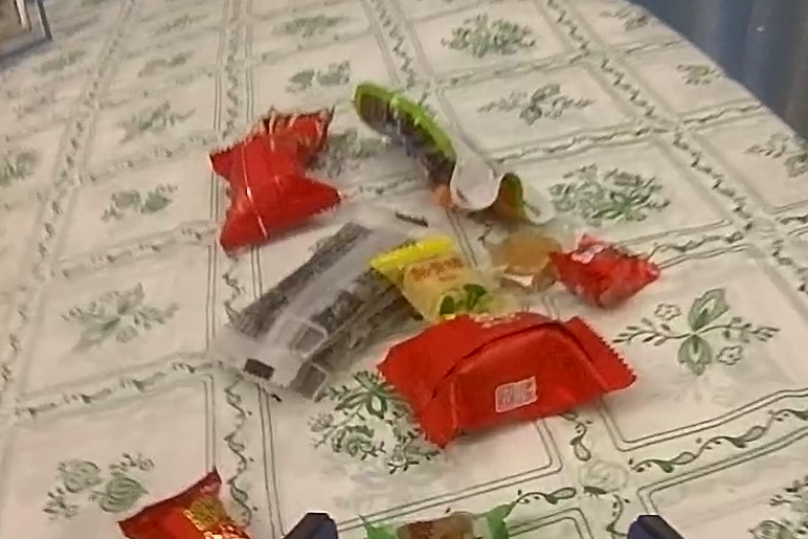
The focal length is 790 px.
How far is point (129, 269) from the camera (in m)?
0.316
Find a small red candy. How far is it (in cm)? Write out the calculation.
Pixel: (596, 268)
Opposite edges: (552, 253), (641, 290)
Span in the image = √((641 − 552)² + (290 − 253)²) = 96 px
Real span ≈ 3.4 cm
Depth = focal length × real span ÷ span in the image = 790 × 3.4 ÷ 96 = 28.0 cm
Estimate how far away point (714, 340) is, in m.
0.252
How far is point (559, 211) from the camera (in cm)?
30.9
